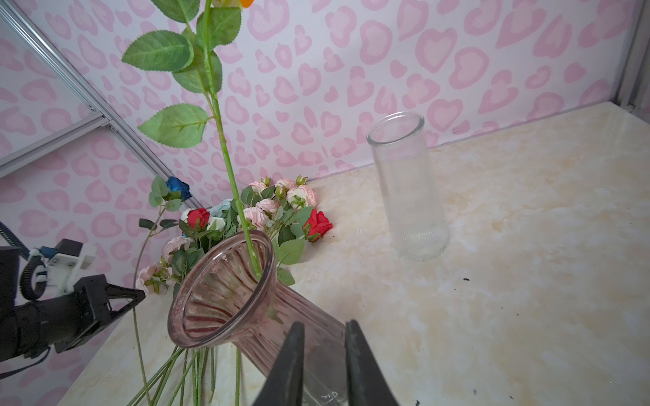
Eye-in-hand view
With y measured upward from the image's bottom edge, which of the vase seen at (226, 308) or the red rose seen at (317, 226) comes first when sorting by y ascending?
The vase
If a grayscale depth render shows close things white and distant things black, which would be whiter, the red rose seen at (317, 226) or the vase?
The vase
Hit the vase sideways toward the nearest side edge of the frame. Which way is that, right or left?
Left
